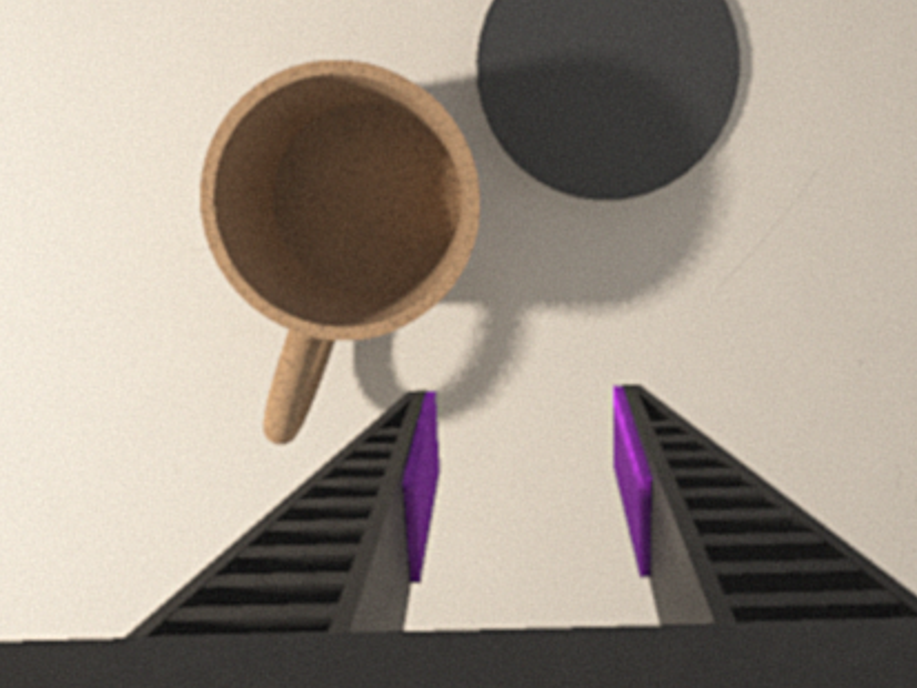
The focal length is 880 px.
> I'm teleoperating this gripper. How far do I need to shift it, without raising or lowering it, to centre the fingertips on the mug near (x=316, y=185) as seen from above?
5.7 centimeters.
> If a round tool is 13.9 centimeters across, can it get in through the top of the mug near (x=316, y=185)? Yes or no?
No.
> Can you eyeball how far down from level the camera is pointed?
80°.
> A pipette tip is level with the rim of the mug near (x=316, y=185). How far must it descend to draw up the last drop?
5.7 centimeters.
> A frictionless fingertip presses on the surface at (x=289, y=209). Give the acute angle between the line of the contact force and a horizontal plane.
90°.
